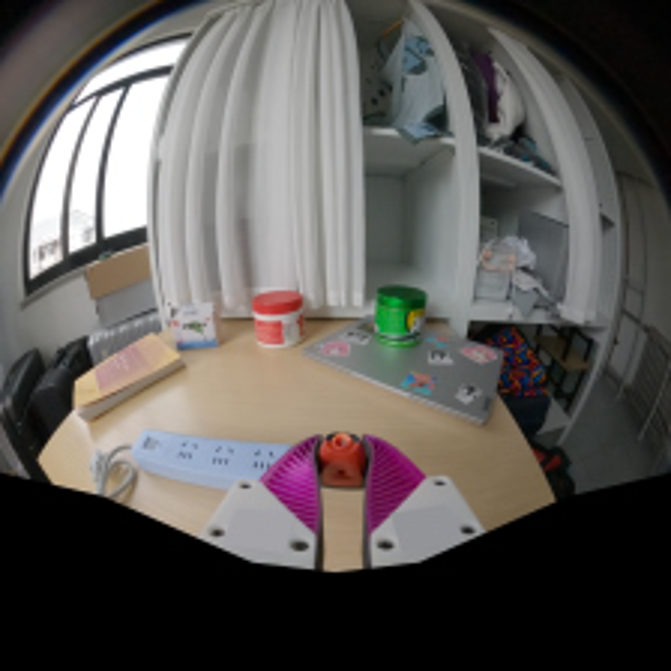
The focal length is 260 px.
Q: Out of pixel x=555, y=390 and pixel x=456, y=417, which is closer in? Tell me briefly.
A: Should be pixel x=456, y=417.
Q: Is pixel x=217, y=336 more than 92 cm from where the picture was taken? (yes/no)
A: no
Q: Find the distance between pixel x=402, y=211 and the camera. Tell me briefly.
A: Roughly 104.3 cm from the viewpoint.
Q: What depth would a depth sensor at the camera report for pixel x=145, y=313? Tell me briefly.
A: 74.9 cm, roughly.
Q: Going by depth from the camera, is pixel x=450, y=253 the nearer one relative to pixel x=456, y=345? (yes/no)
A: no
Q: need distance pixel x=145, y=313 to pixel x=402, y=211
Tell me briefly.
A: Approximately 112.3 cm.
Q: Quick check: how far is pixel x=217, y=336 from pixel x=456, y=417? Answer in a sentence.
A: My estimate is 44.7 cm.
